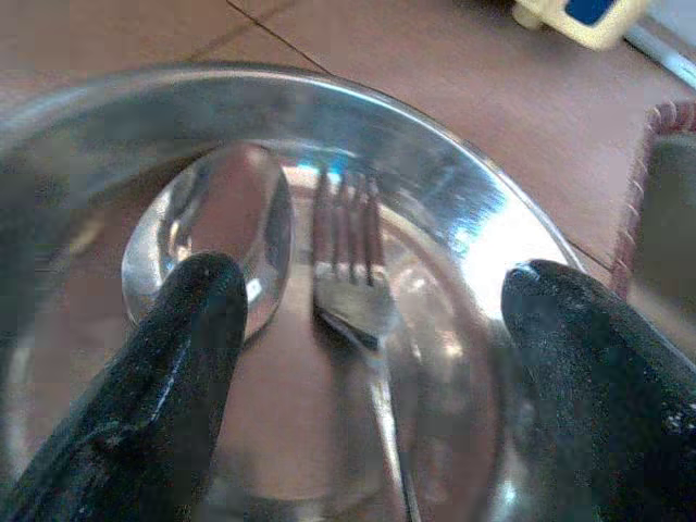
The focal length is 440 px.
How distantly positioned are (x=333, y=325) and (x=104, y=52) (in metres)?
0.14

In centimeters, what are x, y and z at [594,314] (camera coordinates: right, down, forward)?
(4.2, 0.9, 7.5)

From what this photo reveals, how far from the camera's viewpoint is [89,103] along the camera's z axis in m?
0.12

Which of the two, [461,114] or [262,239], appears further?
[461,114]

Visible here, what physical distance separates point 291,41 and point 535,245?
0.14 m

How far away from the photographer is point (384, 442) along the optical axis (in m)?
0.12

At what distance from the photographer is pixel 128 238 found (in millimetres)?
123

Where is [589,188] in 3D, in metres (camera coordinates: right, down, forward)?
(0.119, -0.037, 0.220)

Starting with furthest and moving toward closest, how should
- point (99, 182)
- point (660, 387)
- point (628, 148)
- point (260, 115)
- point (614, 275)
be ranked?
point (628, 148) > point (614, 275) > point (260, 115) > point (99, 182) > point (660, 387)

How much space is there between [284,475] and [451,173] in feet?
0.36

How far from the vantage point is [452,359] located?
0.454 ft

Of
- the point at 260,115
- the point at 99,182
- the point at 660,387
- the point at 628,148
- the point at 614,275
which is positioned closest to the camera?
the point at 660,387

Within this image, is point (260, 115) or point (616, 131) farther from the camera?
point (616, 131)

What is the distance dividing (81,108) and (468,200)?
0.12 m

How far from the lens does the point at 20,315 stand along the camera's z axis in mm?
107

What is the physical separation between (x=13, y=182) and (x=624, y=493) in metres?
0.14

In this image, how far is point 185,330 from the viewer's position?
0.230 ft

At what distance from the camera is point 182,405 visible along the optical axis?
0.213 ft

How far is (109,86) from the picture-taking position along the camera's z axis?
0.12m

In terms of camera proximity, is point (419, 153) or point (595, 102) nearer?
point (419, 153)

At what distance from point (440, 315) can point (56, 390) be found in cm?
10.9

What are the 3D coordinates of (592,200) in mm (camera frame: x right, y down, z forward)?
(118, -31, 216)

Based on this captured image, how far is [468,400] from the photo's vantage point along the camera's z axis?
0.435 ft
